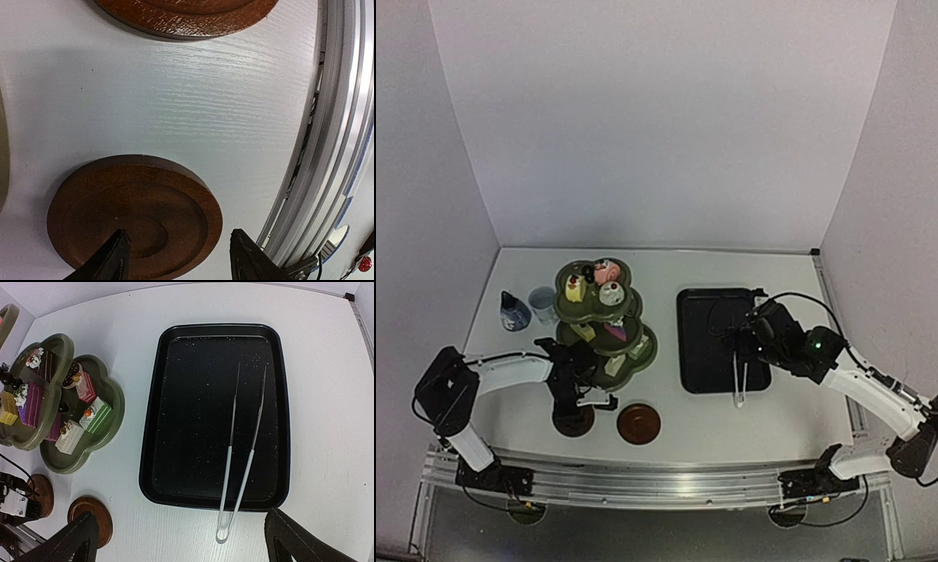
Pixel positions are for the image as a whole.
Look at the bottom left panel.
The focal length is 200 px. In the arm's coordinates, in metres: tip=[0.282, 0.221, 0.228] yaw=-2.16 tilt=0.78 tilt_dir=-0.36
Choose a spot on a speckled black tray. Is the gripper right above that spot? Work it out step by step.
Speckled black tray: pixel (153, 427)
Going straight down, the gripper lands at: (212, 493)
Offset right in the image ≈ -0.099 m
Offset up in the image ≈ 0.116 m
Image right, in the arm's axes = (cos(yaw), sin(yaw)) = (cos(-2.16), sin(-2.16)) = (-0.556, -0.831)
Image up, in the arm's axes = (-sin(yaw), cos(yaw)) = (0.831, -0.556)
Move = offset right * image right + offset up * image up = -0.099 * (-0.556, -0.831) + 0.116 * (0.831, -0.556) = (0.151, 0.018) m
New position = tip + move = (0.282, 0.221) + (0.151, 0.018) = (0.433, 0.239) m
Distance to move = sqrt(0.151^2 + 0.018^2) = 0.152 m
Lined up (within 0.02 m)? 0.152 >= 0.02, so no
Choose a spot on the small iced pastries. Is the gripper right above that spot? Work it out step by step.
Small iced pastries: pixel (95, 413)
Going straight down, the gripper lands at: (212, 493)
Offset right in the image ≈ -0.205 m
Offset up in the image ≈ 0.142 m
Image right, in the arm's axes = (cos(yaw), sin(yaw)) = (cos(-2.16), sin(-2.16)) = (-0.556, -0.831)
Image up, in the arm's axes = (-sin(yaw), cos(yaw)) = (0.831, -0.556)
Move = offset right * image right + offset up * image up = -0.205 * (-0.556, -0.831) + 0.142 * (0.831, -0.556) = (0.232, 0.091) m
New position = tip + move = (0.282, 0.221) + (0.232, 0.091) = (0.514, 0.312) m
Distance to move = sqrt(0.232^2 + 0.091^2) = 0.249 m
Lined up (within 0.02 m)? 0.249 >= 0.02, so no
